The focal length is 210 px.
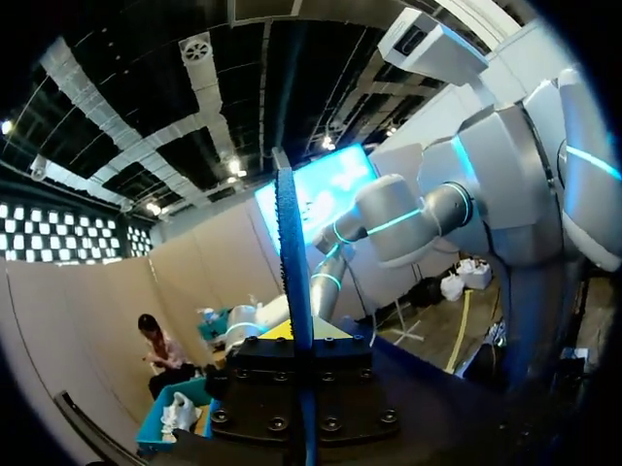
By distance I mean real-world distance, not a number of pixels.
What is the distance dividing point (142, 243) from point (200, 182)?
3.223 meters

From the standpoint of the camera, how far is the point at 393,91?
4.669 meters

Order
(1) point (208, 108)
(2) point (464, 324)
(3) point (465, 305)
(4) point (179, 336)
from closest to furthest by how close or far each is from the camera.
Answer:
(2) point (464, 324) → (3) point (465, 305) → (4) point (179, 336) → (1) point (208, 108)

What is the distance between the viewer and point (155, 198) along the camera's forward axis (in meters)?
5.457

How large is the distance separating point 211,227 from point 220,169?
4.735 meters

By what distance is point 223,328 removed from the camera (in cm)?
165.0

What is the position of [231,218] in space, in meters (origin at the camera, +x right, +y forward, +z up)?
(-0.867, 2.185, 0.209)

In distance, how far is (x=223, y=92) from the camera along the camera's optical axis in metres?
3.328

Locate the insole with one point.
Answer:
[293,244]

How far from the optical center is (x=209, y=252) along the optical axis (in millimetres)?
2211

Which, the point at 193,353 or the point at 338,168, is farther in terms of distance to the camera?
the point at 193,353

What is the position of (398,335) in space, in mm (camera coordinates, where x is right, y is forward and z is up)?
(882, 1726, -964)

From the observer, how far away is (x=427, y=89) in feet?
15.012

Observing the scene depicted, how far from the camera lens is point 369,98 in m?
4.942

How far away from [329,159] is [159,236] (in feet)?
26.523

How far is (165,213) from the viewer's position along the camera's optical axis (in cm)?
654.0

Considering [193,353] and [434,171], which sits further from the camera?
[193,353]

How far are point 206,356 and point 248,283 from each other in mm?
1313
